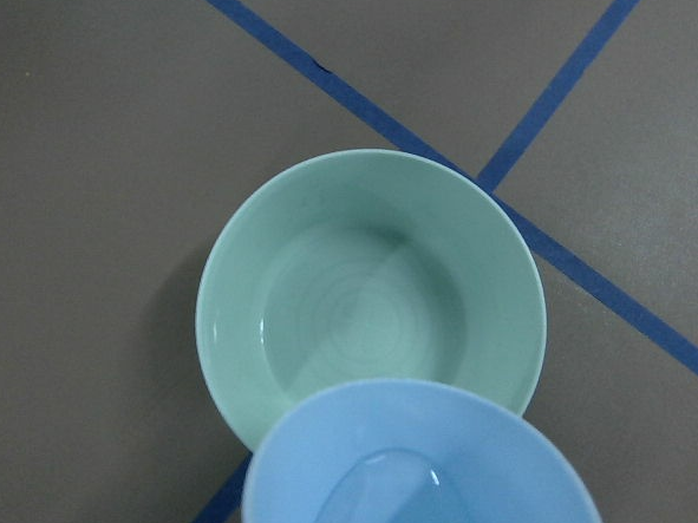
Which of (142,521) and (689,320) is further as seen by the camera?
(689,320)

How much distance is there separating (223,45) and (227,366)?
0.153 m

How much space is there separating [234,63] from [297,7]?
0.042 metres

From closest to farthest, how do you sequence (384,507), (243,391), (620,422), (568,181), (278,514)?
1. (278,514)
2. (384,507)
3. (243,391)
4. (620,422)
5. (568,181)

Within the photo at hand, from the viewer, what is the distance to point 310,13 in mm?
262

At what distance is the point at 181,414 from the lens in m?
0.221

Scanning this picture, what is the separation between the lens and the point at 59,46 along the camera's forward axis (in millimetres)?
255

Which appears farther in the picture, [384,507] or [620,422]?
[620,422]

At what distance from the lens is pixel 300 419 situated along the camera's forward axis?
0.142 metres

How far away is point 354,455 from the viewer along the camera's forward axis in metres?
0.159

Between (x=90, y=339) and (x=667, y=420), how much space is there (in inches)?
9.56

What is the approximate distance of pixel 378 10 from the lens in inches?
10.37

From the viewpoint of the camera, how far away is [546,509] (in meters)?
0.145

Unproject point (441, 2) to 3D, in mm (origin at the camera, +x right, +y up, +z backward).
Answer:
(45, 126, -265)

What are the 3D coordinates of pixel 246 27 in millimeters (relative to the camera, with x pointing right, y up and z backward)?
(-49, 111, -260)

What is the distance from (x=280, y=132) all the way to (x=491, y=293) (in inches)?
4.65

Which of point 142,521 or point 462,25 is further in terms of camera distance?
point 462,25

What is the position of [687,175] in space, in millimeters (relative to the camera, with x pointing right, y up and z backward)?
(155, 40, -250)

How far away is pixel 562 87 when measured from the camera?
0.845 ft

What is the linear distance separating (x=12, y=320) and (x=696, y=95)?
32.5 cm

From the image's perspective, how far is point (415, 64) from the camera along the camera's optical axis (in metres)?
0.258

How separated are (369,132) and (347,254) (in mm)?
60

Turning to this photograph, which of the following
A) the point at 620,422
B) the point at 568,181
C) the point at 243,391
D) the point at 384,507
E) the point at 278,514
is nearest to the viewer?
the point at 278,514
